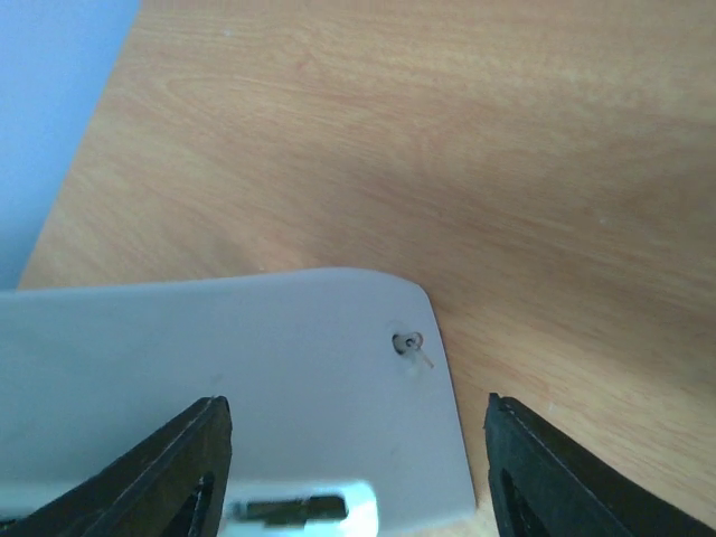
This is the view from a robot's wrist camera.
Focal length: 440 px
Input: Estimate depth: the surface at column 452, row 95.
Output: about 23.1 centimetres
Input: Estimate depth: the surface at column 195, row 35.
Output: about 40.4 centimetres
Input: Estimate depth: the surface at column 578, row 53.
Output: about 19.8 centimetres
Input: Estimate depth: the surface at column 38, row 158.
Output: about 52.0 centimetres
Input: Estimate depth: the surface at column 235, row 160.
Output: about 32.5 centimetres
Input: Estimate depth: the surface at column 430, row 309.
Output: about 20.8 centimetres
